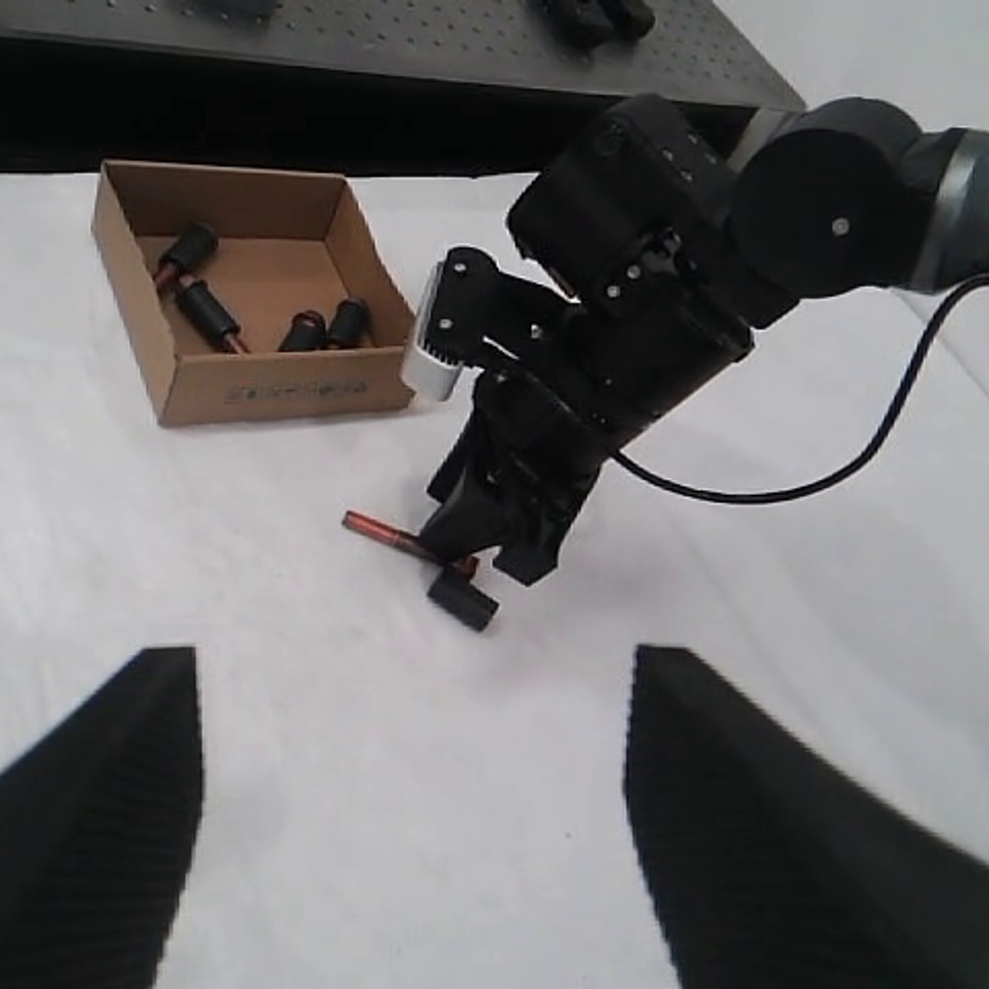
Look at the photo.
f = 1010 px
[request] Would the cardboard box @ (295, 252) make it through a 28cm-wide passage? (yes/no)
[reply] Yes
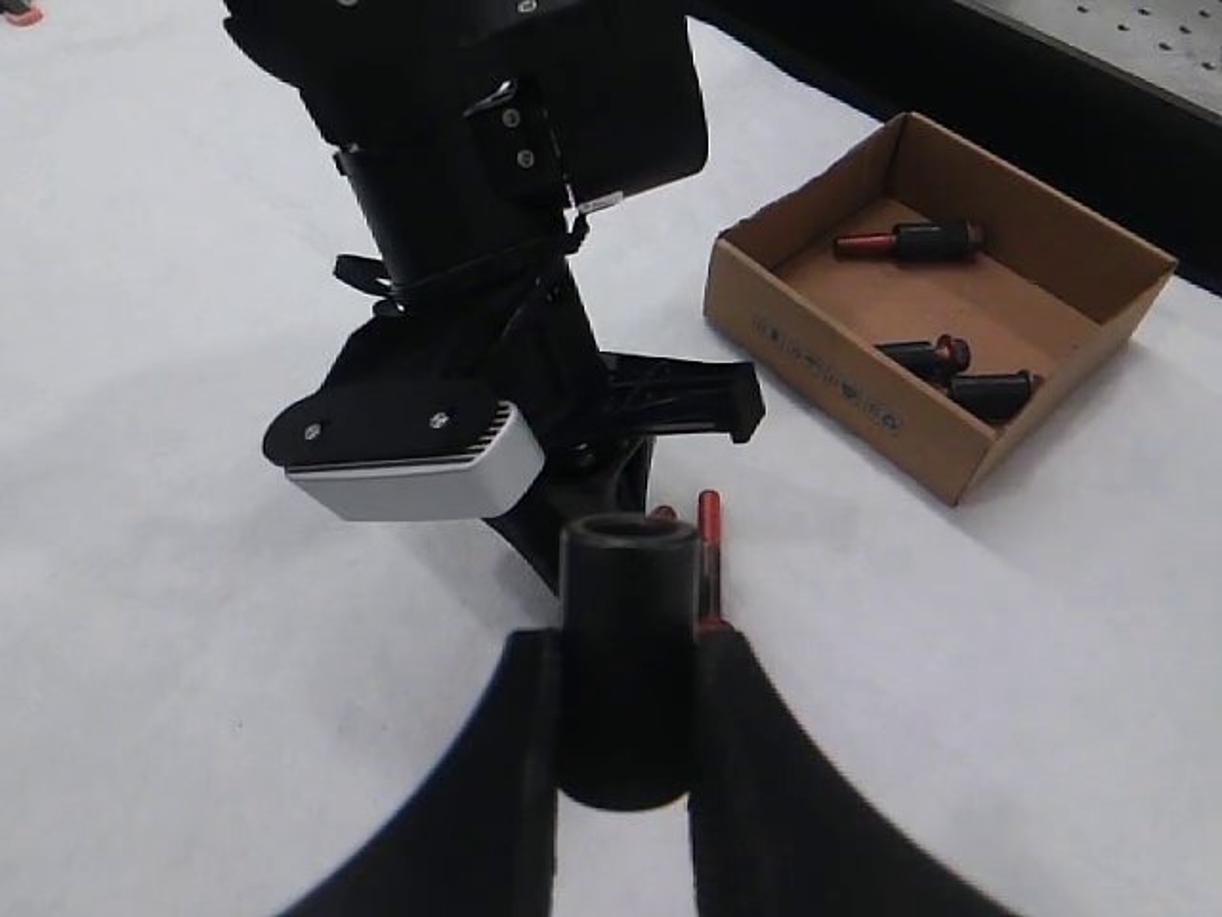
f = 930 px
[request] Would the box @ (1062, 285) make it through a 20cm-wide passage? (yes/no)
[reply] Yes
